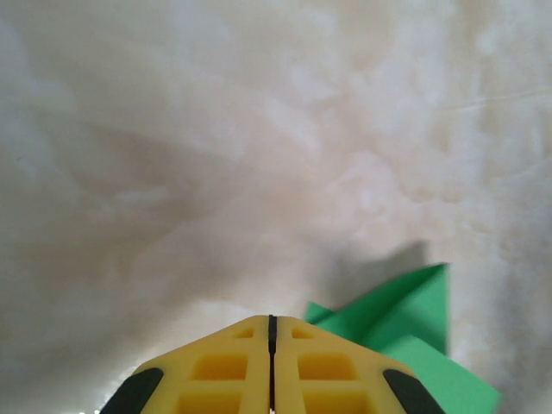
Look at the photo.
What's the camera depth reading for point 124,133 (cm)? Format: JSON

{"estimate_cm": 8.9}

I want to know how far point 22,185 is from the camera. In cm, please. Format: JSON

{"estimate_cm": 7.8}

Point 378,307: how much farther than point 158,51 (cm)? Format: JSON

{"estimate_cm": 4.9}

